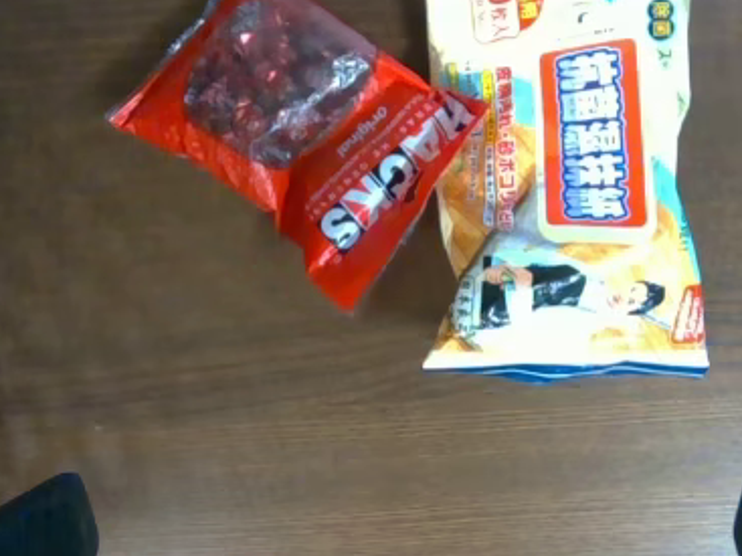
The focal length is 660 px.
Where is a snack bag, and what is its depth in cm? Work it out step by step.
Position in the image: (277, 100)
Edge pixels: (191, 28), (420, 212)
Size in pixels = √((420 − 191)² + (212 − 28)²) = 294 px
Physical size ≈ 13.7 cm
Distance from the camera = focal length × physical size ÷ size in pixels = 660 × 13.7 ÷ 294 = 30.8 cm
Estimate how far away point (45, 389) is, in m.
0.339
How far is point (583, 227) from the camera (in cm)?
28.2
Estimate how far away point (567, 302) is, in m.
0.283
